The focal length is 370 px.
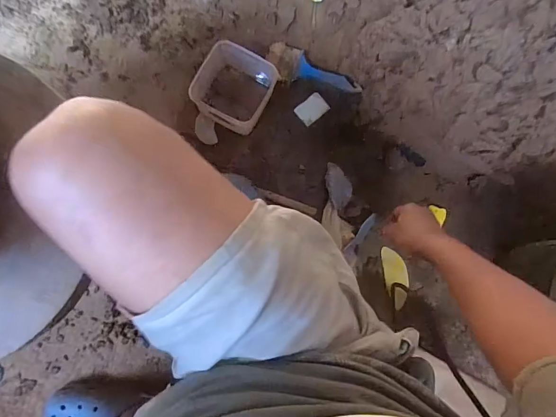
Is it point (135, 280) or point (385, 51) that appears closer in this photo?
point (135, 280)

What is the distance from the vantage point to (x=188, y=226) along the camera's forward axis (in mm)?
291

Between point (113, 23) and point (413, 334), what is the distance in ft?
2.504

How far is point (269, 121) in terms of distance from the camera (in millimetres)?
747

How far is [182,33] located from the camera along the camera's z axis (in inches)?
29.57

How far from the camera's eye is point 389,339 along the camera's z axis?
15.06 inches

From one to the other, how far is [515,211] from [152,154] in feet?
2.547

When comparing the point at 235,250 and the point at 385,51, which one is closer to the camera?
the point at 235,250

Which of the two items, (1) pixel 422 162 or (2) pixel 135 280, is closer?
(2) pixel 135 280

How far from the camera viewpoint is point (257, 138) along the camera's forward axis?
74.6 cm

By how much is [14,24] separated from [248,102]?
47.7 centimetres

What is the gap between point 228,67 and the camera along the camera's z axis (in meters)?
0.708

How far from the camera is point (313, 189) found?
74.9 cm

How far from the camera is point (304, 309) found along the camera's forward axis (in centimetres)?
34.0

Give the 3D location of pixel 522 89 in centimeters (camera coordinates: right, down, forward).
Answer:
(42.7, -20.8, 64.9)

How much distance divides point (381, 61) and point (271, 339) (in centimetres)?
59.6

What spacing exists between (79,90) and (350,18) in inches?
22.17

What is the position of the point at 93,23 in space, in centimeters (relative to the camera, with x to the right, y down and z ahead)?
(-36.3, -36.3, 72.9)

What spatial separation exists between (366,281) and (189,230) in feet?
1.800

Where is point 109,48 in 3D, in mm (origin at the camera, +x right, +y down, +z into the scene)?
(-332, -315, 733)

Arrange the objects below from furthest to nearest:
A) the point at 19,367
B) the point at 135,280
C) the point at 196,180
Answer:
1. the point at 19,367
2. the point at 196,180
3. the point at 135,280

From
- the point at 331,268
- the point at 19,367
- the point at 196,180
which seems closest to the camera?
the point at 196,180

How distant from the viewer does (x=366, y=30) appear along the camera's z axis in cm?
73.2
